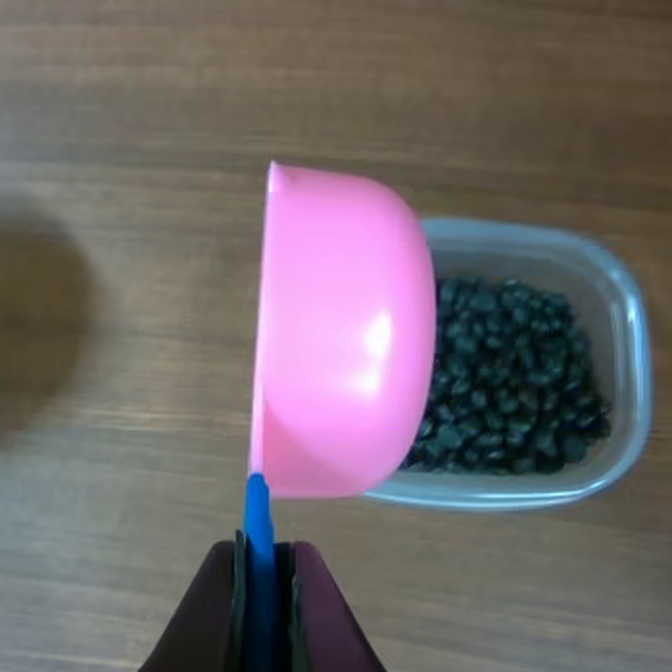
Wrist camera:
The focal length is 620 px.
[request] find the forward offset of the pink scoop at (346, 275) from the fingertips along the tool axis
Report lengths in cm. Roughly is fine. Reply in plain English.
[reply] Around 3 cm forward.
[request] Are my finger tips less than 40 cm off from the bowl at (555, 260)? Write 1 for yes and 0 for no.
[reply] 1
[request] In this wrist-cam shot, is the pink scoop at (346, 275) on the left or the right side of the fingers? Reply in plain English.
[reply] Right, no doubt.
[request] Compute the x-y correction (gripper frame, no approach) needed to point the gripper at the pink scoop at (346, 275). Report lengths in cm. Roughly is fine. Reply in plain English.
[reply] It's 1 cm right and 4 cm up in the gripper's frame.
